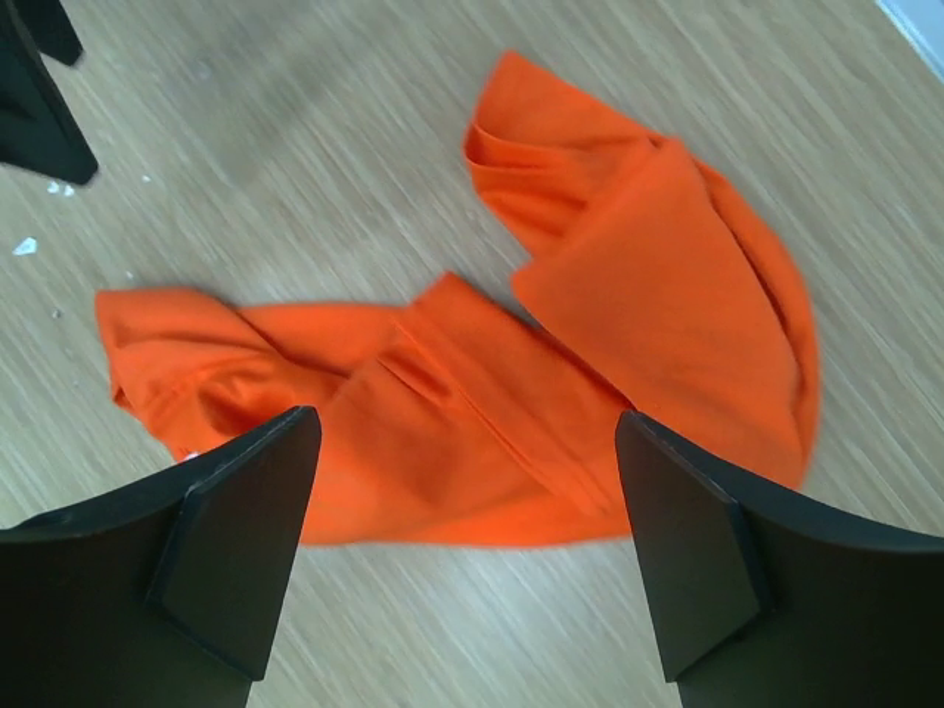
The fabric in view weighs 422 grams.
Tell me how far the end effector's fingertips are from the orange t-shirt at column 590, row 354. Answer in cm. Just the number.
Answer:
14.8
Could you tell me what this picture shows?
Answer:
A crumpled piece of bright orange fabric lies on a wood-grain surface, with dark gripper fingers reaching in from the bottom of the view.
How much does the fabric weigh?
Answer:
422 grams
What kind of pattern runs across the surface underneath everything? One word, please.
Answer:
Woodgrain
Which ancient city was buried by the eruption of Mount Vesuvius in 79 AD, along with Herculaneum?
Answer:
It was the Roman city of Pompeii.
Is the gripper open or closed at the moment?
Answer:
The gripper is open.
